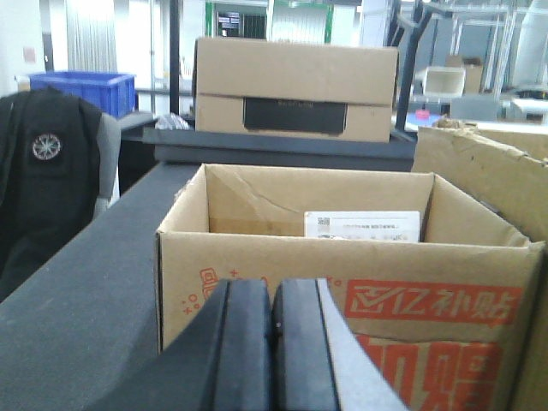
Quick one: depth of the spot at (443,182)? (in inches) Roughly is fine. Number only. 14
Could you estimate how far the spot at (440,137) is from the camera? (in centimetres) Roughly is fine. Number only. 40
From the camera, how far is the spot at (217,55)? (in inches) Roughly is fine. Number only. 38
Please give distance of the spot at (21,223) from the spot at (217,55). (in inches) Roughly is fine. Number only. 24
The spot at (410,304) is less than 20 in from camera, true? Yes.
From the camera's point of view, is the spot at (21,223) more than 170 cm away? No.
